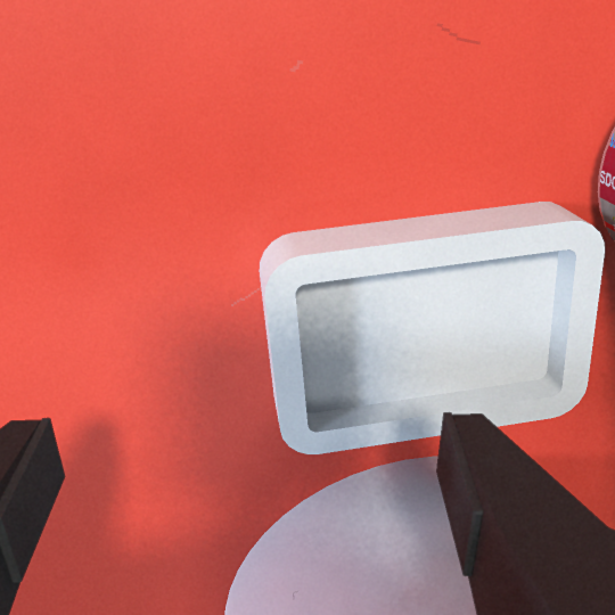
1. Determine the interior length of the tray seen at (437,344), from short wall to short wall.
6.4 centimetres
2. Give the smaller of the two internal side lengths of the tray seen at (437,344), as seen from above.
3.9 centimetres
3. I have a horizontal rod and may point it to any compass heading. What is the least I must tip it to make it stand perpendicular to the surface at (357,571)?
7 deg
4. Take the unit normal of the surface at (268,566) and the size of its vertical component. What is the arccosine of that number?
83 deg
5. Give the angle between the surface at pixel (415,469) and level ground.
83 deg
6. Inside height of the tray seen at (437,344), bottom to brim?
0.8 centimetres
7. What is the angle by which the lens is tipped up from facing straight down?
27 deg
